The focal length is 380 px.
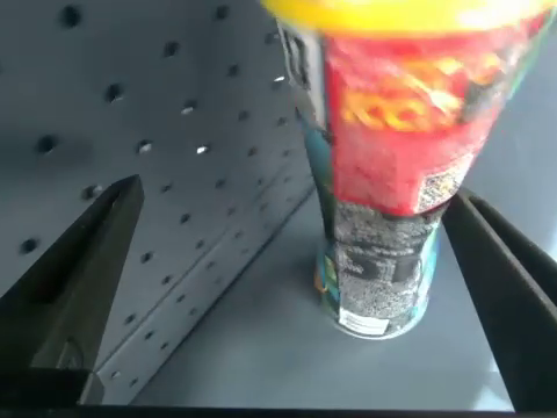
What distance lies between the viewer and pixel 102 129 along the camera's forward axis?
115 mm

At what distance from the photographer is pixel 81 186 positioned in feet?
0.389

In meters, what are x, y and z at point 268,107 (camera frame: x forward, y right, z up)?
(0.183, -0.005, 0.049)

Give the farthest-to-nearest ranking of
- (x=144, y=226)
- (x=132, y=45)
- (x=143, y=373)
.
(x=143, y=373)
(x=144, y=226)
(x=132, y=45)

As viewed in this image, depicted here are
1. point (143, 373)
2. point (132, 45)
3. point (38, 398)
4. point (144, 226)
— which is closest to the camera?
point (38, 398)

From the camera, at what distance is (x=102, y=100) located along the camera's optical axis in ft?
0.361

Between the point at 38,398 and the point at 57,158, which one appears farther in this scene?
the point at 57,158

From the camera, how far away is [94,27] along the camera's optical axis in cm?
9.8

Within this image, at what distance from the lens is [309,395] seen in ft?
0.678

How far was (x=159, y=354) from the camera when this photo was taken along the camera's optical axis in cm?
21.3

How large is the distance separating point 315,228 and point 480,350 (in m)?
0.121

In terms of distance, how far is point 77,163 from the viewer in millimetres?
113

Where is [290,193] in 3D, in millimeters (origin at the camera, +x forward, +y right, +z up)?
(253, 8, 10)

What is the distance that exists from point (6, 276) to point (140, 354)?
0.103 m

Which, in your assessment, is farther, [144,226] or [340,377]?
[340,377]

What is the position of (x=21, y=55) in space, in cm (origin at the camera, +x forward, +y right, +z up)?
(8.7, -6.1, 3.7)

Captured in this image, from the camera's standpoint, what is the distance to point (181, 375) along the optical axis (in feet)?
0.715

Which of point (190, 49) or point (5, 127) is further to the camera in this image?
point (190, 49)

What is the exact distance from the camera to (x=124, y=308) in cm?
16.7

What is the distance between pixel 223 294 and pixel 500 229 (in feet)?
0.581

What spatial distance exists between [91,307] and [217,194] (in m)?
0.102

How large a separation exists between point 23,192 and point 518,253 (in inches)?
5.24

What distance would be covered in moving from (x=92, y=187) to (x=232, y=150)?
0.230ft
